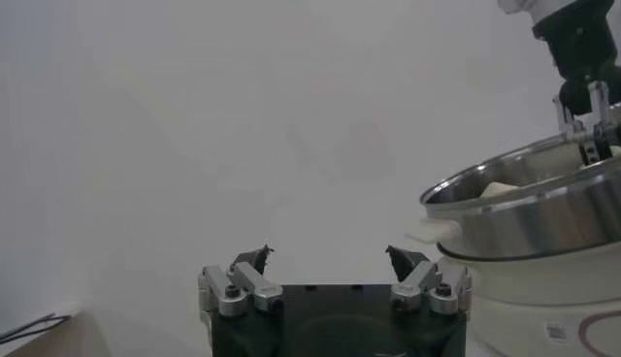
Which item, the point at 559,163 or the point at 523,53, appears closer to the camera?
the point at 559,163

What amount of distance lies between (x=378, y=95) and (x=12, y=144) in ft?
2.368

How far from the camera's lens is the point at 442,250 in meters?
0.395

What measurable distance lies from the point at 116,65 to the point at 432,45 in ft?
2.169

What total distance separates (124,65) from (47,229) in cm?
34.2

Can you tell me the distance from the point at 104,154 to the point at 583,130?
720 mm

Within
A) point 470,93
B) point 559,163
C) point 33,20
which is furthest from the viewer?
point 470,93

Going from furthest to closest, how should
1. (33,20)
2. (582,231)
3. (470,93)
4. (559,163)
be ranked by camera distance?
(470,93)
(33,20)
(559,163)
(582,231)

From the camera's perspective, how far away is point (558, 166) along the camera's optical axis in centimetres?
47.5

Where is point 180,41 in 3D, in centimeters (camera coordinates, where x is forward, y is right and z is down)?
(62.5, -25.8, -27.3)

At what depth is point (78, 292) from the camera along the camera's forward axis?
59.9 cm

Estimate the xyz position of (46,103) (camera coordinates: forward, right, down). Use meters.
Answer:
(0.590, -0.497, -0.143)

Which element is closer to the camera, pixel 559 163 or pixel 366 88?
pixel 559 163

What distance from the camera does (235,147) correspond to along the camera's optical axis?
642 millimetres

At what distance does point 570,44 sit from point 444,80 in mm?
439

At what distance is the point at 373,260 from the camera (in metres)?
0.686

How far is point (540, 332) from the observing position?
1.030ft

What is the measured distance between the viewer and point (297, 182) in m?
0.663

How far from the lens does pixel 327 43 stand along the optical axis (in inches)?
26.76

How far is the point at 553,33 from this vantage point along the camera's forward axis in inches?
12.16

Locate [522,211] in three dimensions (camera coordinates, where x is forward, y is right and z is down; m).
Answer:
(0.298, 0.198, 0.030)

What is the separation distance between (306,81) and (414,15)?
0.966ft

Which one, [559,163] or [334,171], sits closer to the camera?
[559,163]
